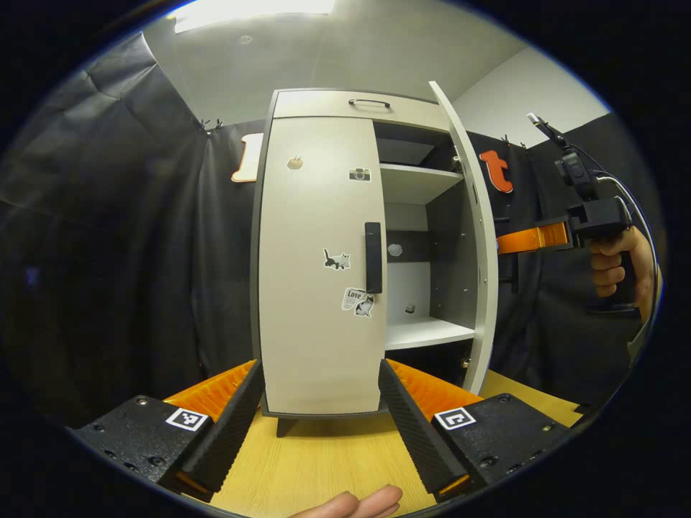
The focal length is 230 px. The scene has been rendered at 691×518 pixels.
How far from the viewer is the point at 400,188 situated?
0.63m

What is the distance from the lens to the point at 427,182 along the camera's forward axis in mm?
575

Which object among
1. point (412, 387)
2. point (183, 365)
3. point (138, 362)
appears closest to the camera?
point (412, 387)

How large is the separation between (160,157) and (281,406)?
36.27 inches

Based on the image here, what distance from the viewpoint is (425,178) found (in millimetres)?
552

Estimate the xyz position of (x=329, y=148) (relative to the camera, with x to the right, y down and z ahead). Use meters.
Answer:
(-0.030, -0.280, 0.459)

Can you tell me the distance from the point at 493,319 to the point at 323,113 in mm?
678

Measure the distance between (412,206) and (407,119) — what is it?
35.4 cm

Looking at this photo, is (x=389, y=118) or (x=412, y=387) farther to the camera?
(x=389, y=118)

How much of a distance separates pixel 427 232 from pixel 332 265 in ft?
1.59

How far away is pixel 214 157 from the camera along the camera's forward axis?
0.85 metres

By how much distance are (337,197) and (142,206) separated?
0.59 meters

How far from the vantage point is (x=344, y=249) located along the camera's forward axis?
43.8 cm

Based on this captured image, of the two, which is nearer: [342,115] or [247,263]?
[342,115]

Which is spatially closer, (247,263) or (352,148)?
(352,148)

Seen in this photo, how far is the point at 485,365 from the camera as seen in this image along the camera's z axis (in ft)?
1.32

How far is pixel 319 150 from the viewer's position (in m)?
0.46

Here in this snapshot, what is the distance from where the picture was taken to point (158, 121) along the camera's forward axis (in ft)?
1.43

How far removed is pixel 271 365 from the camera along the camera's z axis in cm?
40.5

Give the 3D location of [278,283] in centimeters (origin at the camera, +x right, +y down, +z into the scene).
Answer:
(-12.5, 5.3, 41.8)

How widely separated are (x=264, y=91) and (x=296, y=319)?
139.5 cm

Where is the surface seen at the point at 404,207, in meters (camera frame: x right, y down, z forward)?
(0.209, -0.204, 0.773)

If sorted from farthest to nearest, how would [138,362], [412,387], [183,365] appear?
[183,365]
[138,362]
[412,387]
